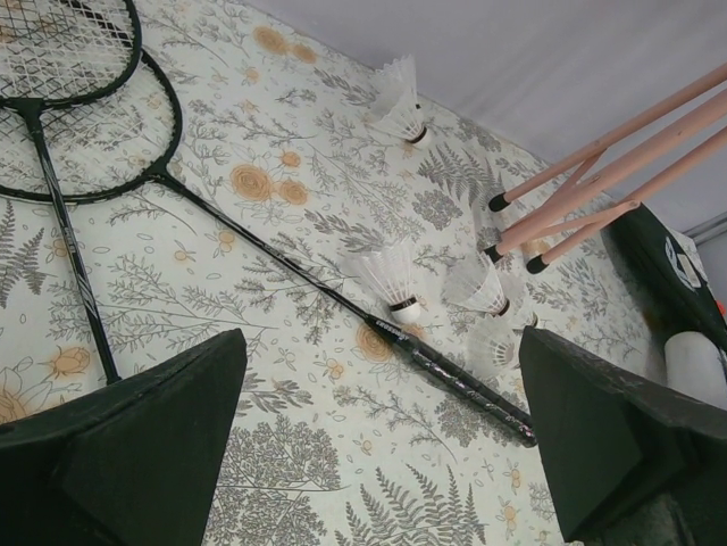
(1) Which of these two is further from the camera: point (x=251, y=203), point (x=30, y=365)? Answer in a sentence.
Solution: For point (x=251, y=203) versus point (x=30, y=365), the deeper object is point (x=251, y=203).
(2) Say the depth of point (x=34, y=469). Answer in a sentence.
Solution: In camera coordinates, point (x=34, y=469) has a depth of 63 millimeters.
(3) between point (x=393, y=499) and point (x=189, y=54) which is further from camera
Answer in a sentence.
Solution: Between point (x=393, y=499) and point (x=189, y=54), the more distant from the lens is point (x=189, y=54).
(4) Point (x=481, y=59) and point (x=718, y=516): which one is nearer to the camera? Answer in a sentence.
Solution: Between point (x=481, y=59) and point (x=718, y=516), the one more in the foreground is point (x=718, y=516).
(5) What is the true 3D distance from point (x=34, y=469) to point (x=189, y=54)? Answer in a sentence.
Solution: Measured in 3D, the distance from point (x=34, y=469) to point (x=189, y=54) is 500 millimeters.
(6) How long would a straight line from point (x=481, y=59) to point (x=251, y=203) be? Tell me briefly.
Solution: Straight-line distance, point (x=481, y=59) to point (x=251, y=203): 380 millimeters.
(7) What's the straight distance from point (x=718, y=516) over to point (x=393, y=499)? Answer in a sentence.
Solution: As the crow flies, point (x=718, y=516) to point (x=393, y=499) is 356 millimeters.
